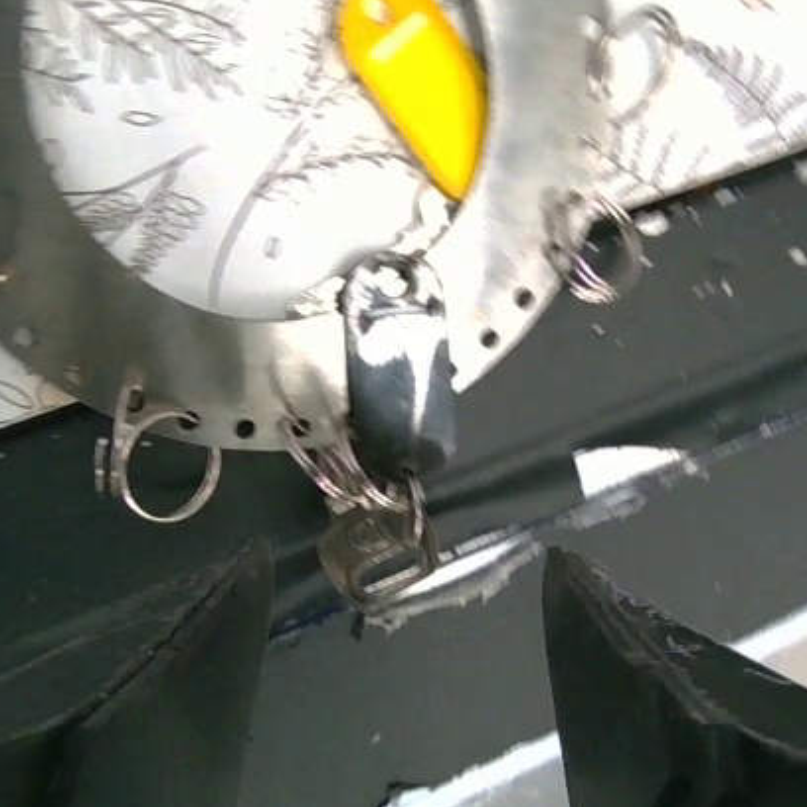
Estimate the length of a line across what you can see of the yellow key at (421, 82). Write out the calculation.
True span ≈ 2.2 cm
Endpoints: (383, 110), (468, 49)
Span in the image = √((468 - 383)² + (110 - 49)²) = 105 px
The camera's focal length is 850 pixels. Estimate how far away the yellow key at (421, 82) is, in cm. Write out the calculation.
Distance = focal length · true span / span in the image = 850 · 2.2 / 105 = 17.8 cm
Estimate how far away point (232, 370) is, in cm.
17.3
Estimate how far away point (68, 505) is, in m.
0.17
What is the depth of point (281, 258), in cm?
17.3
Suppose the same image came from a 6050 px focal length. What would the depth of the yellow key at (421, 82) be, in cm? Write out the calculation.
Distance = focal length · true span / span in the image = 6050 · 2.2 / 105 = 126.8 cm
